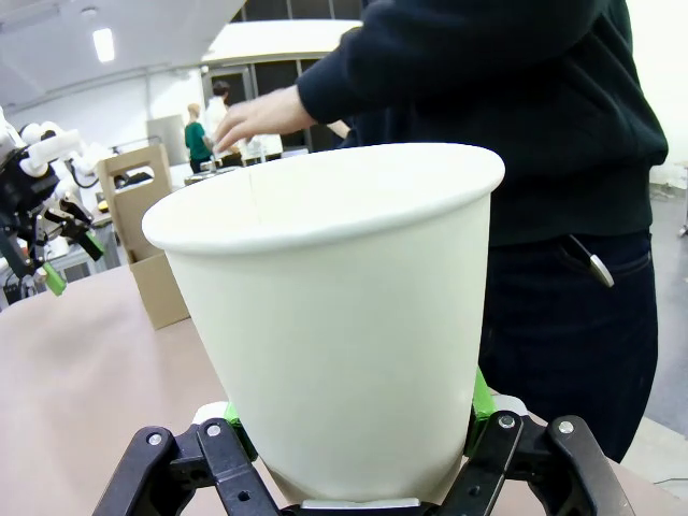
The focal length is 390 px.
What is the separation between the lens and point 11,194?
0.324 metres

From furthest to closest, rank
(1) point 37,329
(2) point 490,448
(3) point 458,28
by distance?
1. (1) point 37,329
2. (3) point 458,28
3. (2) point 490,448

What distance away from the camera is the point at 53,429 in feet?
0.908

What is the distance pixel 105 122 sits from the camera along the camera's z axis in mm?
4837

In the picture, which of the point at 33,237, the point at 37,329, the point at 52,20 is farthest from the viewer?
the point at 52,20

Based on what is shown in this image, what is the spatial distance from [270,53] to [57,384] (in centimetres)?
623.9

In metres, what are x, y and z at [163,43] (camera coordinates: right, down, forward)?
(-2.304, -2.885, 4.061)

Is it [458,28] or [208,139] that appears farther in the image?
[208,139]

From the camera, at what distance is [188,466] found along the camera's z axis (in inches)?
3.48

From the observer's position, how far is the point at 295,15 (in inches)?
207.74

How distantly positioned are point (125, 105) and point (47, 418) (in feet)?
20.088

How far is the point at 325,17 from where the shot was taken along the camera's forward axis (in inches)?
216.27

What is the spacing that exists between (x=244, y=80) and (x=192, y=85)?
833mm

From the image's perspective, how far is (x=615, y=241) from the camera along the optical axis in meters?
0.302

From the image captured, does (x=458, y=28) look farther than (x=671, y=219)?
No

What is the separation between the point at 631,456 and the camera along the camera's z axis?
0.945 meters

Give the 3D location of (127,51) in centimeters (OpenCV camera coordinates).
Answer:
(-276.4, -278.1, 391.3)

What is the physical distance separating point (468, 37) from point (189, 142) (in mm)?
4548

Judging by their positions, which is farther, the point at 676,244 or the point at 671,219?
the point at 671,219

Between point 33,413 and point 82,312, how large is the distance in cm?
28.7

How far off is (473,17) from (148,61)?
5.905 metres

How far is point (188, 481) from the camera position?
0.091m

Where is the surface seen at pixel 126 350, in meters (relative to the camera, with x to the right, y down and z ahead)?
(-0.262, 0.099, 0.415)
